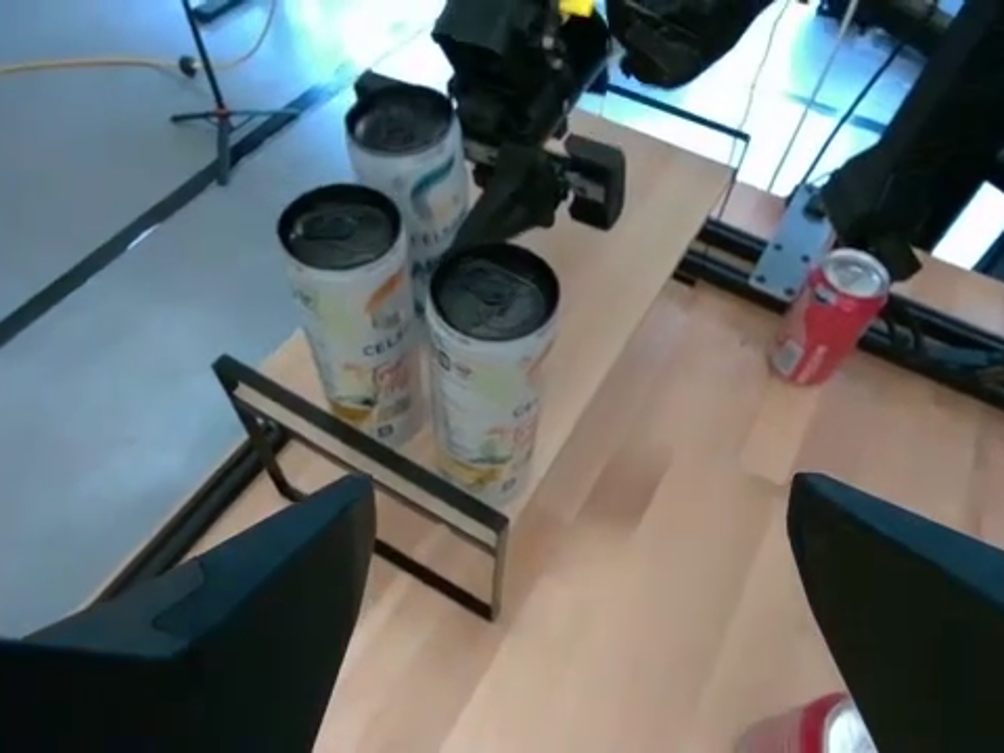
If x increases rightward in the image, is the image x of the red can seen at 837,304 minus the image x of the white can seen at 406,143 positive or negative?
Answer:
positive
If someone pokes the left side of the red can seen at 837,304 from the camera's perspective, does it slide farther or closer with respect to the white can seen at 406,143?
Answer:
farther
